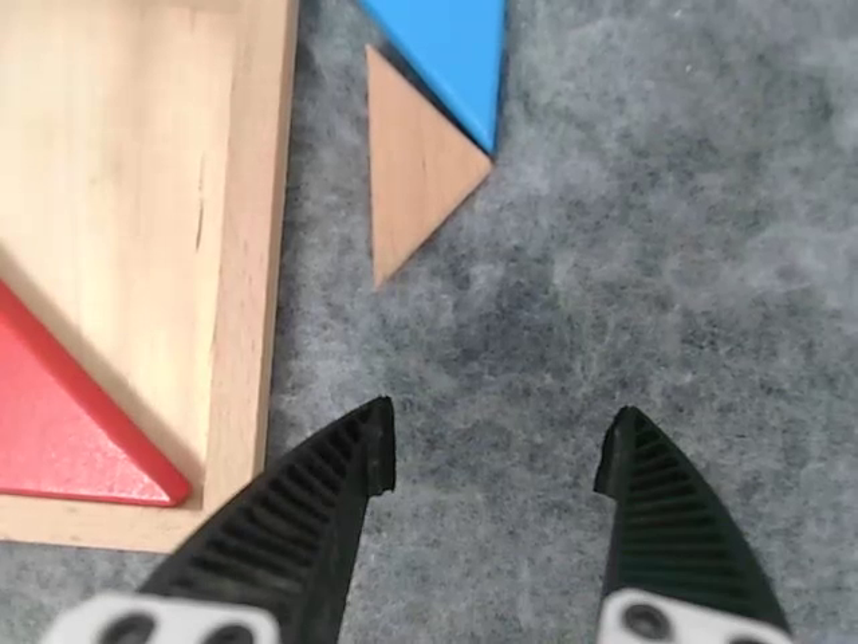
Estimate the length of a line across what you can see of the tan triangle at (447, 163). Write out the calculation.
Actual span ≈ 2.4 cm
Edge pixels: (371, 166), (491, 162)
Span in pixels = √((491 − 371)² + (166 − 162)²) = 120 px
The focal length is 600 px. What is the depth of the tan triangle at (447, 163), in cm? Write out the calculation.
Distance = focal length × actual span / span in pixels = 600 × 2.4 / 120 = 12.0 cm
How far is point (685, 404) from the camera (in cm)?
13.7
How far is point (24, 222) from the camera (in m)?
0.12
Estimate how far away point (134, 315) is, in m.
0.13
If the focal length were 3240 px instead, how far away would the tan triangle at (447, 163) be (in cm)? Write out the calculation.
Distance = focal length × actual span / span in pixels = 3240 × 2.4 / 120 = 64.8 cm
